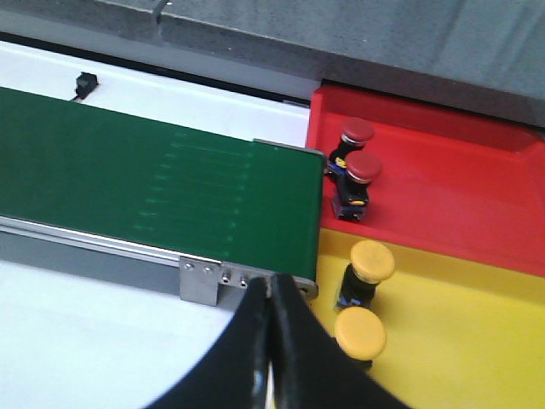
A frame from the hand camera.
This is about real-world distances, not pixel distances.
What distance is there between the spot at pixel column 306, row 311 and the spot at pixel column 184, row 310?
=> 306 millimetres or so.
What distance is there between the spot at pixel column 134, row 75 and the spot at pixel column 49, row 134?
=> 227 millimetres or so.
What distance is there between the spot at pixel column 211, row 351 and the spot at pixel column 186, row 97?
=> 537 millimetres or so.
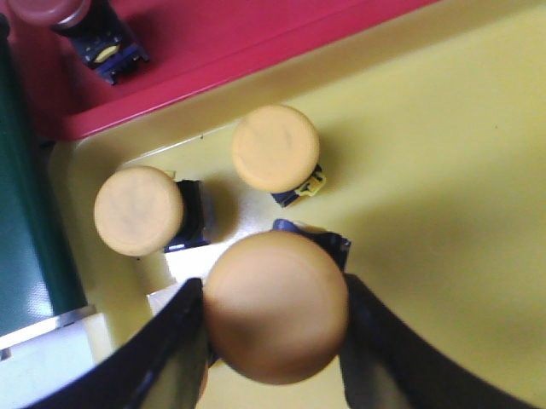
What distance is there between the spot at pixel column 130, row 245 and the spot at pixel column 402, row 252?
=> 148 millimetres or so.
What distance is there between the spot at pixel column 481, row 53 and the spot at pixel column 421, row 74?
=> 37 millimetres or so.
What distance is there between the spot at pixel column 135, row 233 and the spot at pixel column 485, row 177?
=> 191 millimetres or so.
